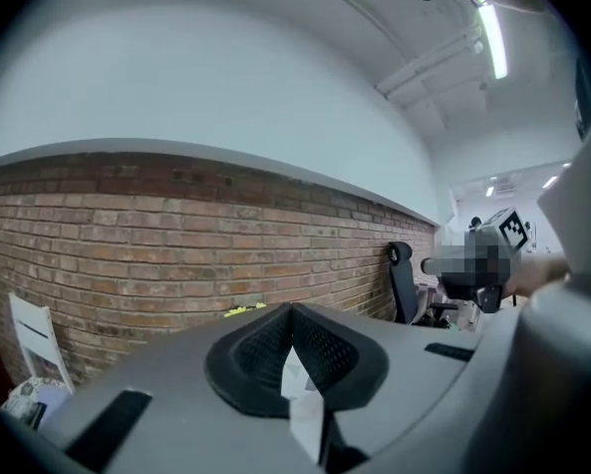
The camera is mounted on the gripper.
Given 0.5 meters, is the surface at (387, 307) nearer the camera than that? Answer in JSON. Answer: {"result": false}
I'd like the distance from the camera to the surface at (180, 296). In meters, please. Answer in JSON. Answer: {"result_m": 0.426}
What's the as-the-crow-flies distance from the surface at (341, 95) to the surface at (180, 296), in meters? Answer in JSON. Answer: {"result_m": 1.365}
